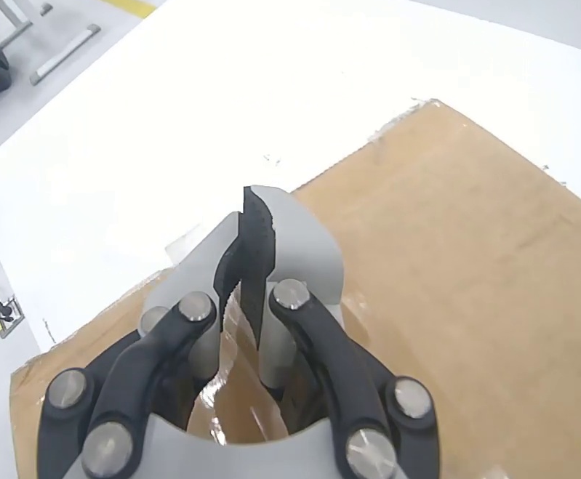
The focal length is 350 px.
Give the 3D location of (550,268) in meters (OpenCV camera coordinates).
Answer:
(0.087, 0.010, 0.126)

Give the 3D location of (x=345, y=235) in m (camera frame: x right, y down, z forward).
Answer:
(0.020, -0.001, 0.145)

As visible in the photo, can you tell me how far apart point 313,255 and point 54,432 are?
66 millimetres

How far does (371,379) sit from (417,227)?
3.09 inches

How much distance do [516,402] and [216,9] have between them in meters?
0.605

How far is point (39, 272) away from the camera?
0.379 m

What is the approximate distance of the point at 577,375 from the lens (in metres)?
0.112

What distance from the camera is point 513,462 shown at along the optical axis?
0.107 m

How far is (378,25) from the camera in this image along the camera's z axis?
42.1 centimetres

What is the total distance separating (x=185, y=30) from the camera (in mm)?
509

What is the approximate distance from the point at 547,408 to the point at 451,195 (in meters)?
0.076

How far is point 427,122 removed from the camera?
15.8cm

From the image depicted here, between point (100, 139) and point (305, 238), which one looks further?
point (100, 139)

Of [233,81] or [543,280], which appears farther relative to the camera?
[233,81]

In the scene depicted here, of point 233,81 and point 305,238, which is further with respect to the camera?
point 233,81

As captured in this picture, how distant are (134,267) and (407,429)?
1.125ft

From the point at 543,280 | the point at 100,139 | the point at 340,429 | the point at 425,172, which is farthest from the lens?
the point at 100,139

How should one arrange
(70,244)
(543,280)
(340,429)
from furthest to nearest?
1. (70,244)
2. (543,280)
3. (340,429)

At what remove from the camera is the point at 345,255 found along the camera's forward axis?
14.2 cm

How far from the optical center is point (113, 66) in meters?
0.511

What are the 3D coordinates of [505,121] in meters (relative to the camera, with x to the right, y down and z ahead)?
(0.199, -0.109, 0.336)

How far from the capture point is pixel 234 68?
448 millimetres

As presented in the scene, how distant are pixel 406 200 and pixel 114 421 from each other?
126 millimetres
